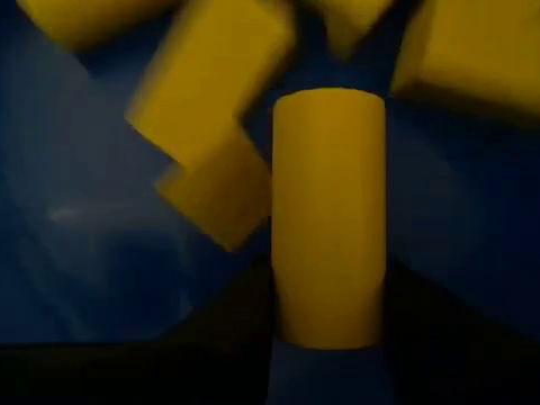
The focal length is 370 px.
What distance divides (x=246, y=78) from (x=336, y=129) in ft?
0.17

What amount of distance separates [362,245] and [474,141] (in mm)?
87

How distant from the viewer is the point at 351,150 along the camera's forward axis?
0.08m

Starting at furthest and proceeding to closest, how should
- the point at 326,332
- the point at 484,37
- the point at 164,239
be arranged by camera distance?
the point at 164,239 > the point at 484,37 > the point at 326,332

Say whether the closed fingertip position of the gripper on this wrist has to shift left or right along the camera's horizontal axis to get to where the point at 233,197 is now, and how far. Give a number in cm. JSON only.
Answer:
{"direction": "left", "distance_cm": 2.9}

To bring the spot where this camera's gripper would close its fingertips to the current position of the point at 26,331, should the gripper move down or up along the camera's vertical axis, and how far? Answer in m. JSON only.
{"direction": "down", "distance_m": 0.025}

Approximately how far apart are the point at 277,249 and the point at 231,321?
26 millimetres

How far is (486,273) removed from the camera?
13.5 centimetres

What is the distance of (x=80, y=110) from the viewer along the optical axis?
0.429 ft

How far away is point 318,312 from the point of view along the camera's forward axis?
0.258ft

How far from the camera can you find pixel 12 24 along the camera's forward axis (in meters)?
0.13

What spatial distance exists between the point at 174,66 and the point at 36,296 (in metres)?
0.09

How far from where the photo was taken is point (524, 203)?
13.7 cm

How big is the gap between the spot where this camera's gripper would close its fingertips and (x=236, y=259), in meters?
0.04

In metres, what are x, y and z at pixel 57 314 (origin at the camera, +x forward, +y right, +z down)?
(0.128, -0.073, 0.039)

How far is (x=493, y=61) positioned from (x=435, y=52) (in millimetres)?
19

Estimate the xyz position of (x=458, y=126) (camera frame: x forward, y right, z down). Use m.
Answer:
(0.136, 0.073, -0.029)

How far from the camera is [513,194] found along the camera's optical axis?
0.14 metres

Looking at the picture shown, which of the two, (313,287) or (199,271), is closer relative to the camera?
(313,287)

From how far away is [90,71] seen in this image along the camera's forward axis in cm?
13.2

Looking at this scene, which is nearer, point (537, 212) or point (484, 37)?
point (484, 37)

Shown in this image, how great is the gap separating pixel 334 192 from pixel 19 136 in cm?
11.4

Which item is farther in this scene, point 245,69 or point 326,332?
point 245,69

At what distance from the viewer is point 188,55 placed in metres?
0.12

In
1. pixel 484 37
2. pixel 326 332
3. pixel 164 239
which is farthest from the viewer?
pixel 164 239

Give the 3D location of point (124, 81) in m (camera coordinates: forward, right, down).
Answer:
(0.132, -0.052, -0.043)

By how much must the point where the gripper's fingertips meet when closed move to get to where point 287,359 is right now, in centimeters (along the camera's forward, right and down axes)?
(2.2, -1.0, 3.7)
